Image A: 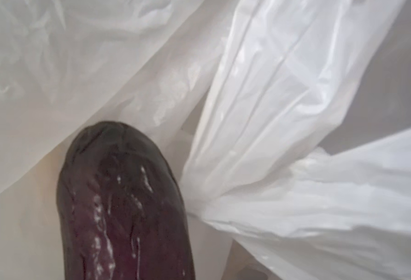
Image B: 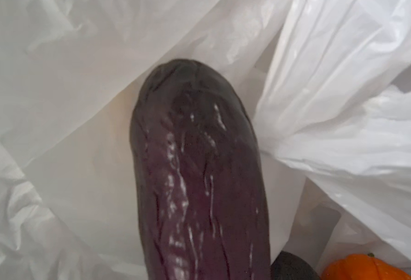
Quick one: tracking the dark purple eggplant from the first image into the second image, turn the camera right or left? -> Right
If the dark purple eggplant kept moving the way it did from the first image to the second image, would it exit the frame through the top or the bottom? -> The top
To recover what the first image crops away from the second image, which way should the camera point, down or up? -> Down
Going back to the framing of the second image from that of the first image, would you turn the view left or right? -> Left
